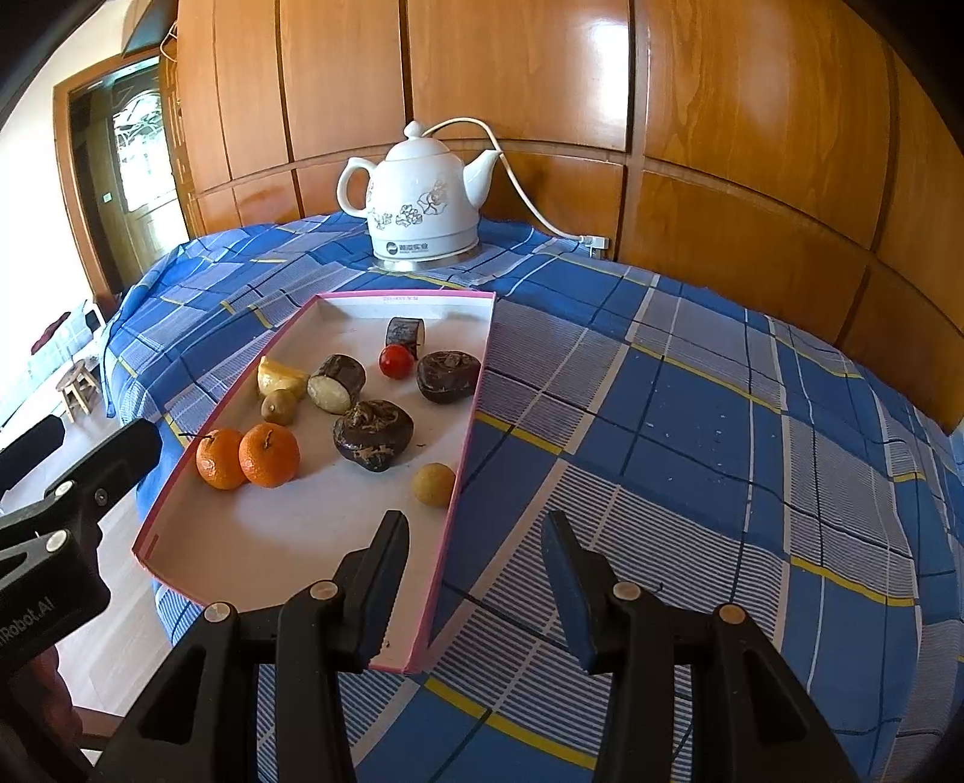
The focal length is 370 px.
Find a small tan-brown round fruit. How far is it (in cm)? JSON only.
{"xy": [433, 482], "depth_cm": 19.1}
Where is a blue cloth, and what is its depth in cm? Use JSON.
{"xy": [708, 444], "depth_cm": 23.9}
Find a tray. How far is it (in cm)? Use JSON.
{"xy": [249, 547], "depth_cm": 18.1}
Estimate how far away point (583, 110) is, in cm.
36.3
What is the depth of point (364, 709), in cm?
13.0
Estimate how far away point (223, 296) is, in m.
0.468
